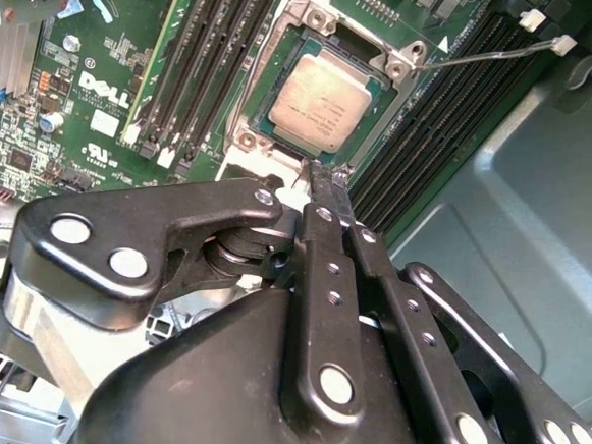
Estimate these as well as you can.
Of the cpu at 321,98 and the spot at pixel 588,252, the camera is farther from the cpu at 321,98.
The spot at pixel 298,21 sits 18.7 centimetres from the camera.
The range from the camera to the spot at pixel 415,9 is 18.7 centimetres.
